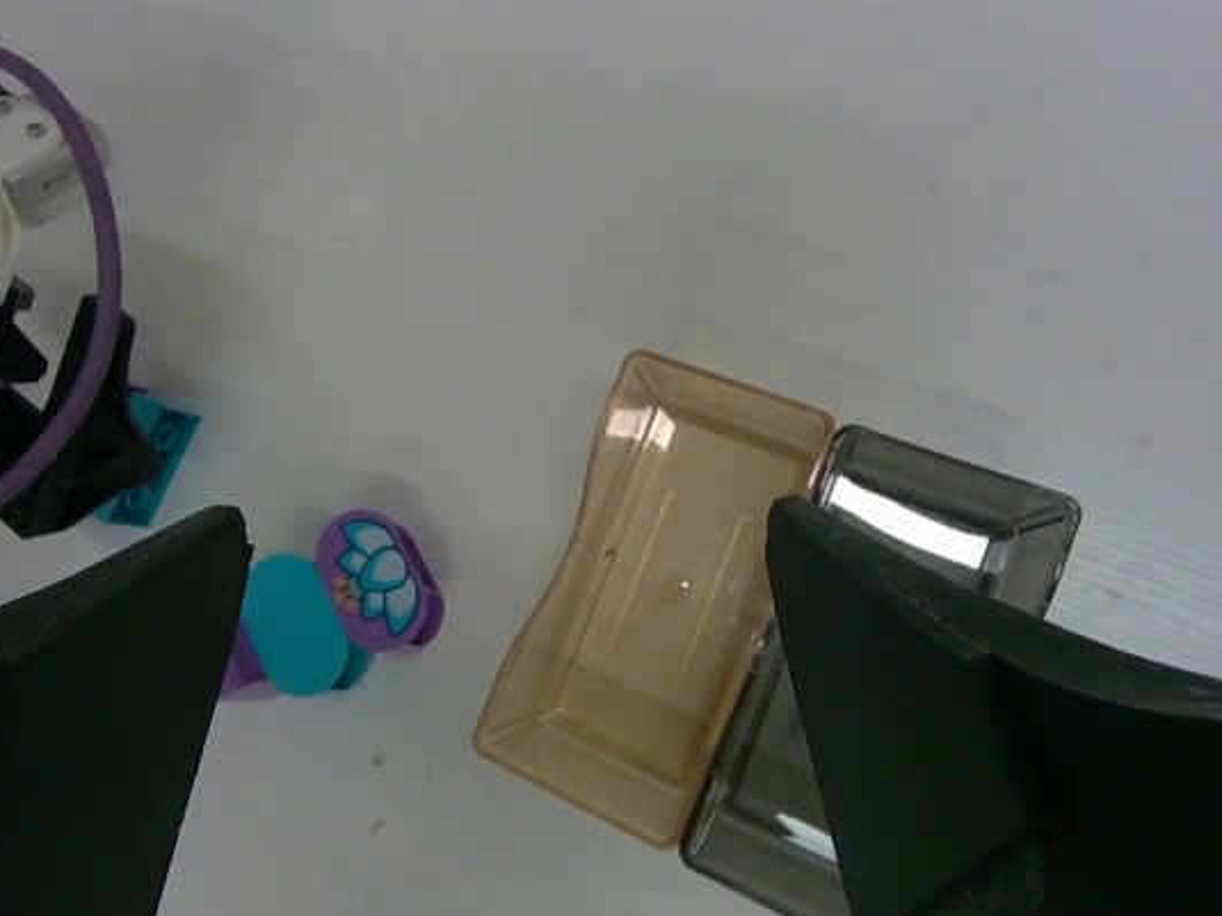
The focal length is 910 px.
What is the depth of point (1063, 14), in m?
0.38
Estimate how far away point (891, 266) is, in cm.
38.2
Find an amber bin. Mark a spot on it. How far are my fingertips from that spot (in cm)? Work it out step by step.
Where the fingertips would meet: at (505, 521), depth ≈ 14.9 cm
Amber bin: at (611, 700), depth ≈ 37.7 cm
Ahead = object depth - fingertip depth = 37.7 - 14.9 = 22.8 cm
Right of the fingertips ≈ 3.6 cm
Down from the fingertips ≈ 10.5 cm
Distance = √(ahead² + right² + down²) = √(22.8² + 3.6² + 10.5²) = 25.4 cm
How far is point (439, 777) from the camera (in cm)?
39.1
